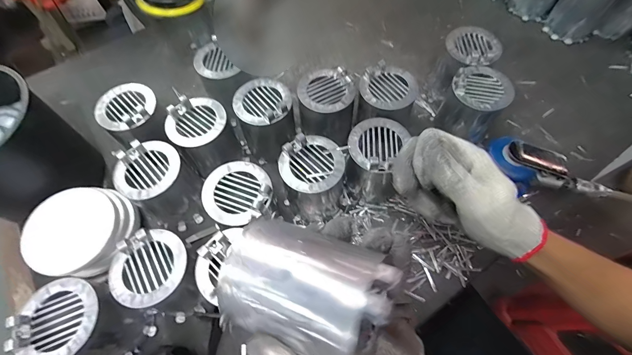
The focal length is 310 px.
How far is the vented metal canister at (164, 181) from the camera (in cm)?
45.4
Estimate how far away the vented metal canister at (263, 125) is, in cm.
50.0
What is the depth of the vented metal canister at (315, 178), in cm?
45.2
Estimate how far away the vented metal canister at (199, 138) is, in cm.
49.2
